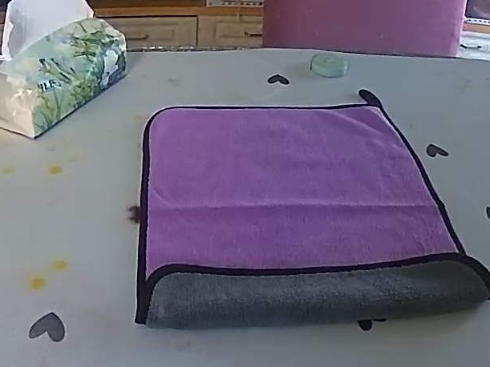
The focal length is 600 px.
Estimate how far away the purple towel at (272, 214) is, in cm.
58.3
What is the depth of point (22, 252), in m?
0.50
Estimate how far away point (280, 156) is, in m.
0.62
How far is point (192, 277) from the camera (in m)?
0.47
